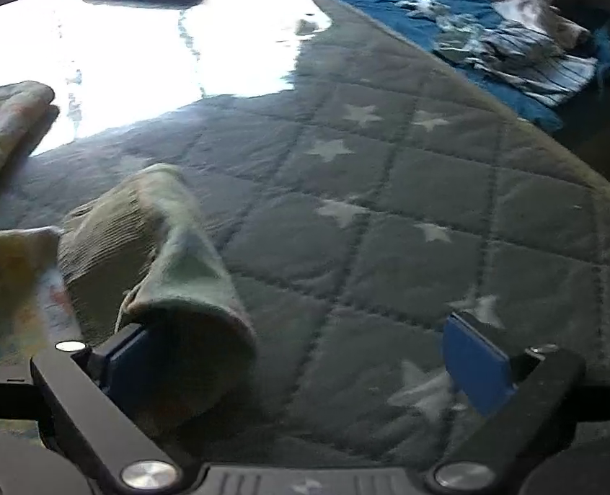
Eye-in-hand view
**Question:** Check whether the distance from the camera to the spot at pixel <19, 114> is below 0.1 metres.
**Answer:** No

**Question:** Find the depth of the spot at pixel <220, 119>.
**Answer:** Close to 0.293 metres.

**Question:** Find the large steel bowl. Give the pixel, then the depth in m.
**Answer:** No large steel bowl in view, so I can't say.

